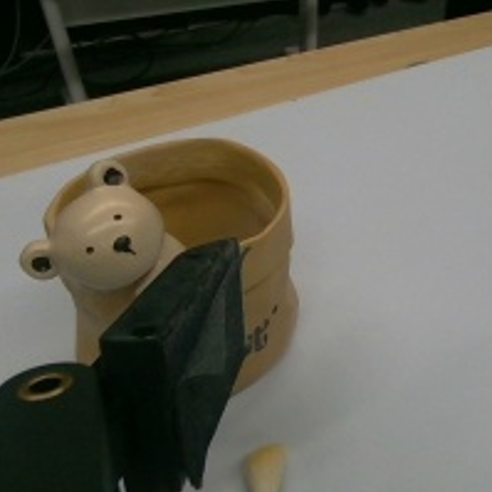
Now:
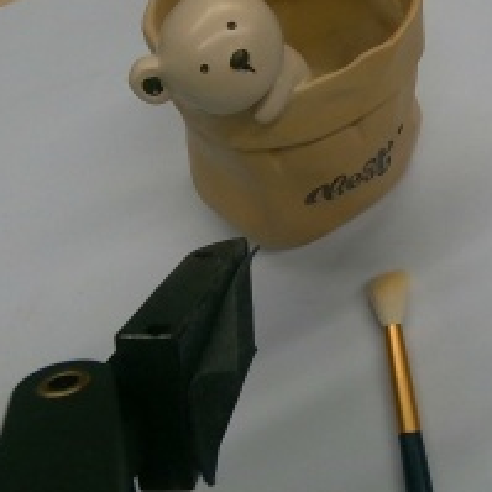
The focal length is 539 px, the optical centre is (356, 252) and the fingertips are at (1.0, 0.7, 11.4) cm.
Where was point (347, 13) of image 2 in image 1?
[234, 214]
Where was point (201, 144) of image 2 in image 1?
[86, 322]
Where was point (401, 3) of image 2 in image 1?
[274, 205]
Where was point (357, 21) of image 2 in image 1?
[242, 220]
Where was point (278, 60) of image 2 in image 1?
[158, 246]
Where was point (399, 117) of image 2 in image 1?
[274, 298]
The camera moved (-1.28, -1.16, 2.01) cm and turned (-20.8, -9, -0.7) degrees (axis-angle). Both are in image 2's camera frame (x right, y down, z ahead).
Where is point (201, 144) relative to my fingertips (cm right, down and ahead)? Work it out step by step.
Match in image 1: (86, 322)
Lens distortion: small
Corrected for the turn = (86, 322) rotated by (20.8, 9, 0.7) degrees = (182, 122)
Parallax in y = 122 - 144 = -22 px
Pixels from centre = 122 - 252 = -130 px
Depth = (focal length × move down - pixels from centre × move ahead) / parallax = (539 × (-1.16) - (-130) × 2.01) / (-22) = (-625.24 - (-261.3)) / (-22) = -363.94 / (-22) = 16.5 cm
Right of the camera = (x - centre x) × depth / focal length = (201 - 356) × 16.5 / 539 = -4.7 cm
Down from the camera = (y - centre y) × depth / focal length = (144 - 252) × 16.5 / 539 = -3.3 cm
From the fingertips = (right, down, depth) - fingertips = (-4.7, -3.3, 16.5) - (1.0, 0.7, 11.4) = (-5.7, -4.0, 5.1) cm
Would the fingertips close on that exact spot? no
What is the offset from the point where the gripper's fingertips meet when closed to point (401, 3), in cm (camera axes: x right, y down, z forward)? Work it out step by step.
Match in image 1: (274, 205)
Lens distortion: small
Corrected for the turn = (274, 205) rotated by (20.8, 9, 0.7) degrees = (358, -7)
Parallax in x = 358 - 401 = -43 px
Pixels from centre = 358 - 356 = 2 px
Depth = (focal length × move right - pixels from centre × move ahead) / parallax = (539 × (-1.28) - 2 × 2.01) / (-43) = (-689.92 - 4.02) / (-43) = -693.94 / (-43) = 16.1 cm
Right of the camera = (x - centre x) × depth / focal length = (401 - 356) × 16.1 / 539 = 1.3 cm
Down from the camera = (y - centre y) × depth / focal length = (3 - 252) × 16.1 / 539 = -7.4 cm
From the fingertips = (right, down, depth) - fingertips = (1.3, -7.4, 16.1) - (1.0, 0.7, 11.4) = (0.3, -8.1, 4.7) cm
Would the fingertips close on that exact spot? no
